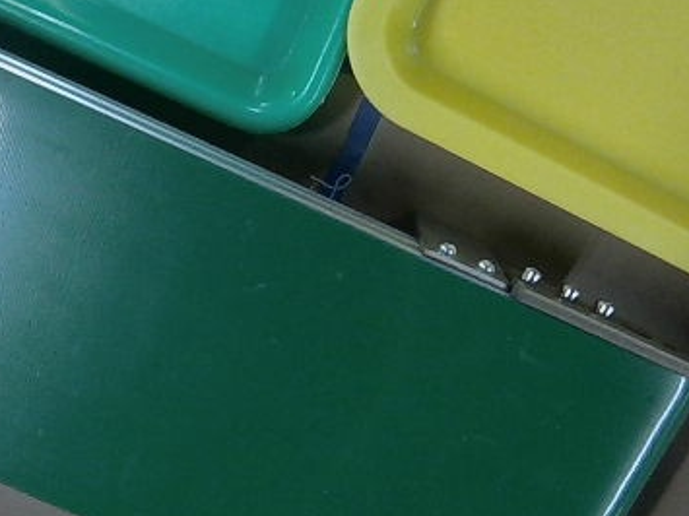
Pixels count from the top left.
(1) depth of the spot at column 538, row 72
Answer in centimetres. Digits only.
Solution: 36.1
(2) depth of the spot at column 460, row 348
Answer in centimetres. Digits only.
Solution: 31.8
(3) depth of the spot at column 284, row 225
Answer in centimetres. Digits only.
Solution: 31.2
(4) depth of the spot at column 678, row 501
Answer in centimetres. Digits only.
Solution: 40.3
